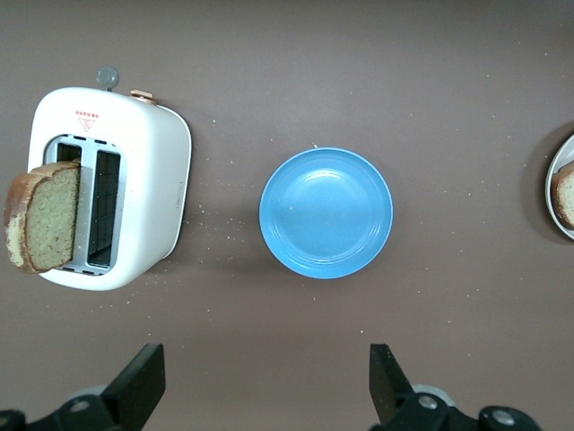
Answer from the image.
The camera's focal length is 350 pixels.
Say someone nudges the white toaster straight toward the middle of the picture. Would it slide right or left?
right
Which direction, left or right, would the white toaster travel in this view if relocated farther from the gripper on the same side?
left
